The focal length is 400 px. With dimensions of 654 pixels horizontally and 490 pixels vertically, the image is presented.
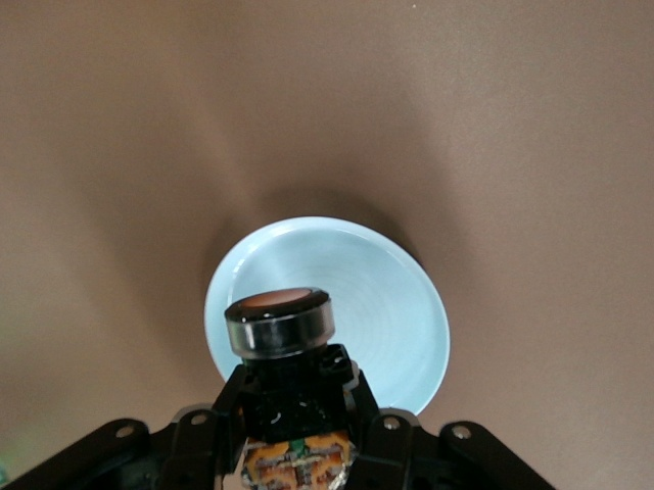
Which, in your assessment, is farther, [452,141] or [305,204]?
[305,204]

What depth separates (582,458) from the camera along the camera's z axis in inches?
11.73

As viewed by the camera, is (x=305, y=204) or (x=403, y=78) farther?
(x=305, y=204)

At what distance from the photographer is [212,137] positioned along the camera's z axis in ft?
0.933

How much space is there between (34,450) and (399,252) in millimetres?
449

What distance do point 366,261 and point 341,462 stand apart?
0.548 feet

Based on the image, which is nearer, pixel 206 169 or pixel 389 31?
pixel 389 31

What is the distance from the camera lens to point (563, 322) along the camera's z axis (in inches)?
10.71

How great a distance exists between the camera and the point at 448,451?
10.3 centimetres

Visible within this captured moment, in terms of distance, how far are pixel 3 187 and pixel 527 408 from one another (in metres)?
0.461

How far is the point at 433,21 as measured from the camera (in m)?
0.237

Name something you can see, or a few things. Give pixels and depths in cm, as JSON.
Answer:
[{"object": "orange switch", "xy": [279, 323], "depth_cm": 12.6}, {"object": "pale blue plate", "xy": [388, 306], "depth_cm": 28.9}]

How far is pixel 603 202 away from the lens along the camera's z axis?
0.808 ft

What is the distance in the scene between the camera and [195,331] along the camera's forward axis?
1.099ft

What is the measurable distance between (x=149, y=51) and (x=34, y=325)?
0.277 meters

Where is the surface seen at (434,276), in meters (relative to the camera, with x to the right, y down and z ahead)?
(0.075, 0.021, 0.281)

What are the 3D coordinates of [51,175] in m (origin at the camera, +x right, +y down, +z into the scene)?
(-0.227, -0.059, 0.320)

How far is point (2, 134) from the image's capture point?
12.53 inches
